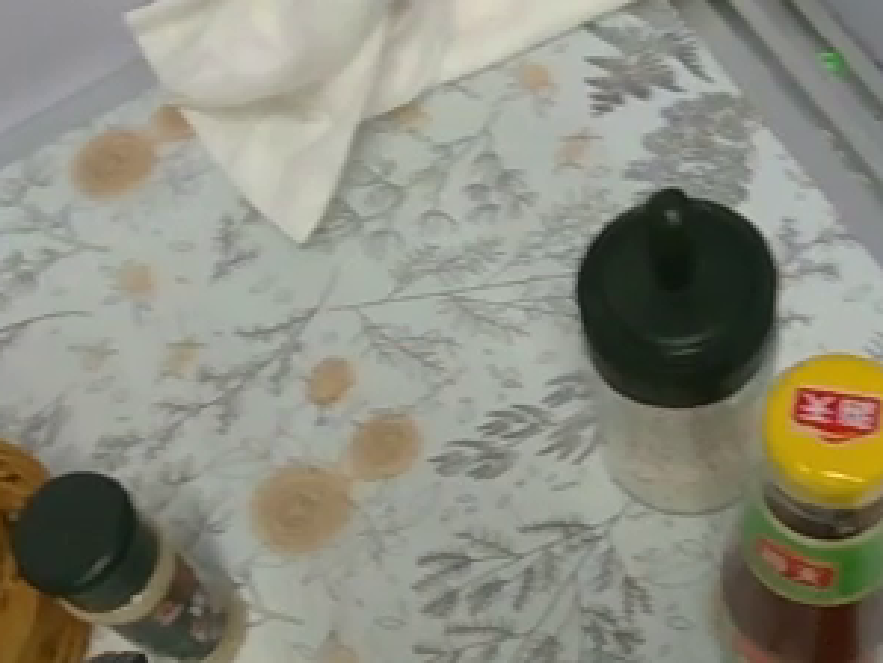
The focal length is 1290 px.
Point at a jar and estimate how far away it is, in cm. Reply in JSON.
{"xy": [677, 273], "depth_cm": 37.6}
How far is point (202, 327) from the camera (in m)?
0.541
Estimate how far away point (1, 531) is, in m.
0.506
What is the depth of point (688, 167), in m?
0.533
